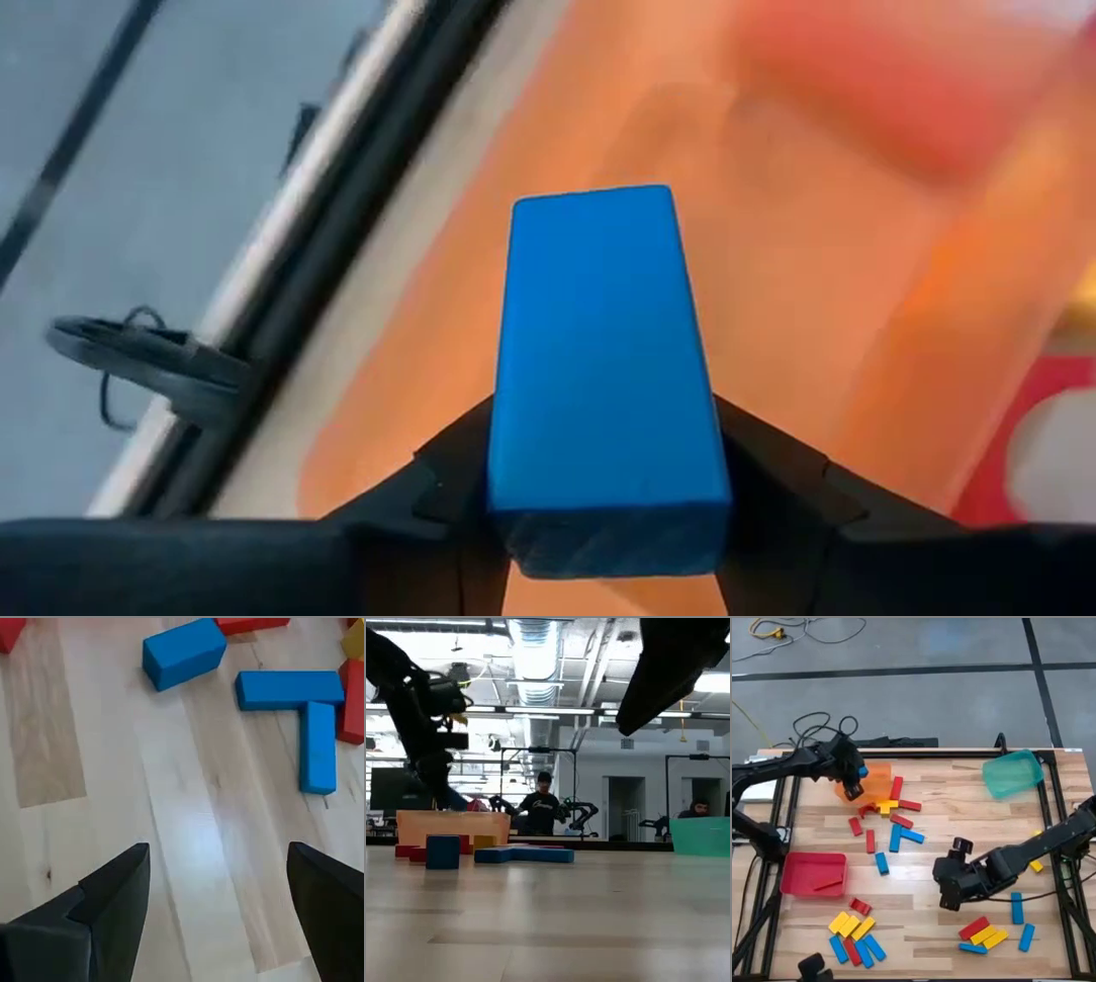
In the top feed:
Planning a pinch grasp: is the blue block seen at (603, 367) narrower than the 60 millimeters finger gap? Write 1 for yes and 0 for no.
1
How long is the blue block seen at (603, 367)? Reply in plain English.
Measured along its longest side, the blue block seen at (603, 367) is about 65 millimeters.
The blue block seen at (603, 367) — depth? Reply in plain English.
Along the camera's viewing axis, the blue block seen at (603, 367) is 80 millimeters out.
